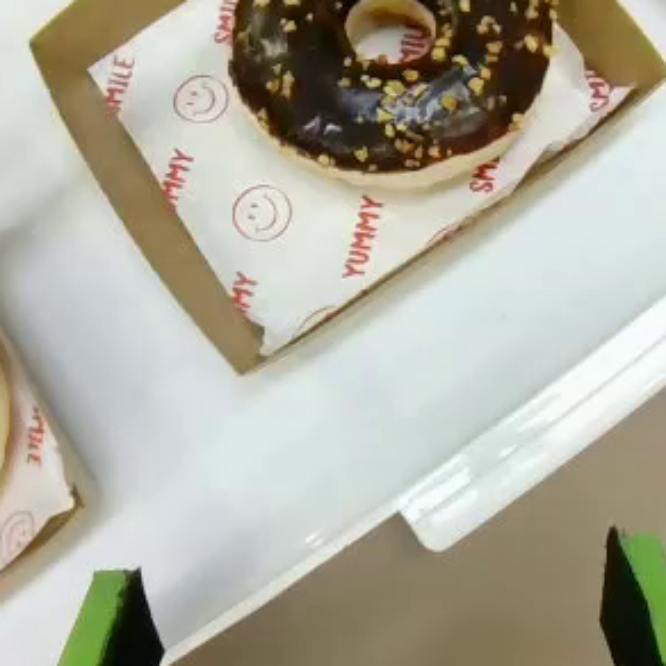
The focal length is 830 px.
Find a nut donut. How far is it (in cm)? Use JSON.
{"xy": [375, 119], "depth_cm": 21.0}
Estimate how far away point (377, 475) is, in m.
0.231
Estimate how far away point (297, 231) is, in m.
0.246
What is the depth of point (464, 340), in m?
0.232
